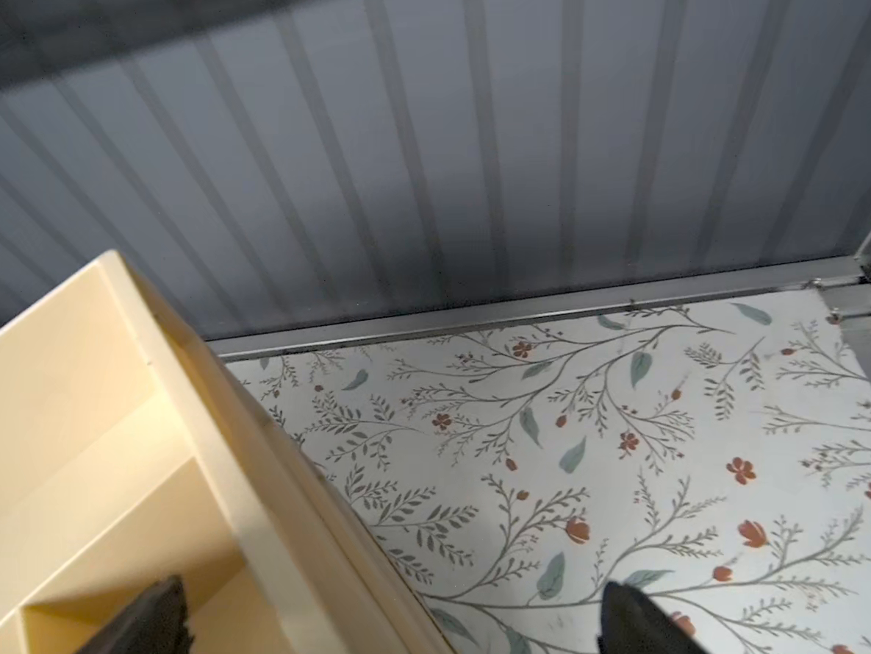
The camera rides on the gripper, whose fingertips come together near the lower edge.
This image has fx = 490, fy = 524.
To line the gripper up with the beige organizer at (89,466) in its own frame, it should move 11.8 cm left and 3.8 cm down.
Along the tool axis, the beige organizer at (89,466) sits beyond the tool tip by 8.2 cm.
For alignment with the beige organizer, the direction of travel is left.
